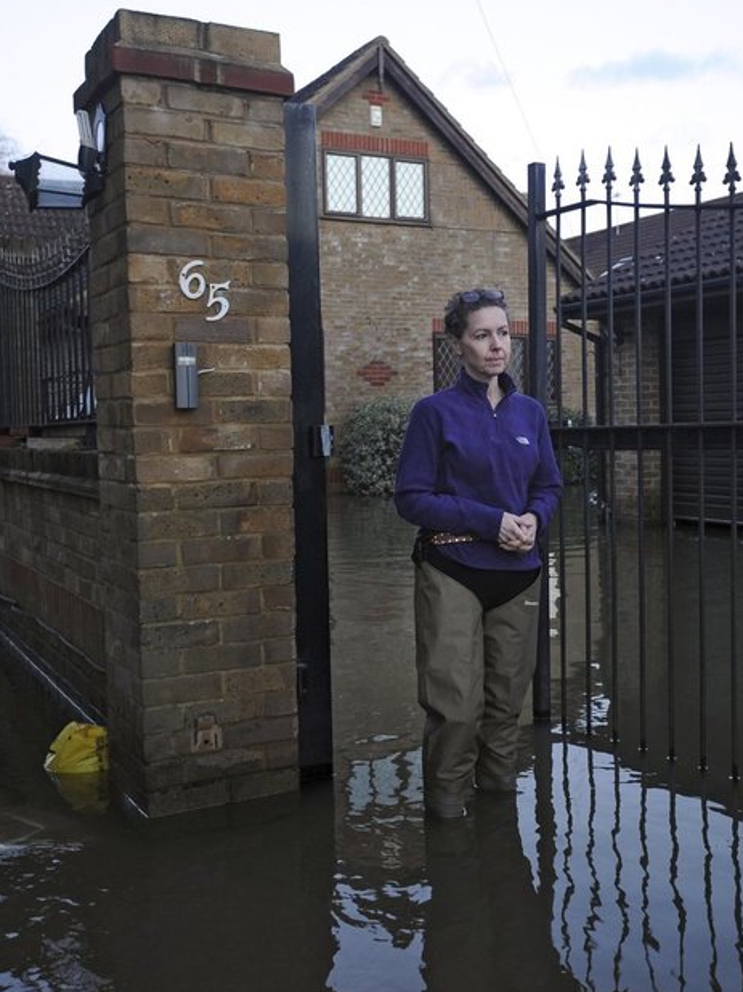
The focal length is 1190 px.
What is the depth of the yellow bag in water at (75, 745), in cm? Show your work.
Edge pixels: (44, 758), (107, 758)
Actual size: about 25.0 cm
Size in pixels = 107 - 44 = 63 px
Distance from the camera = focal length * actual size / size in pixels = 1190 * 25.0 / 63 = 472.2 cm
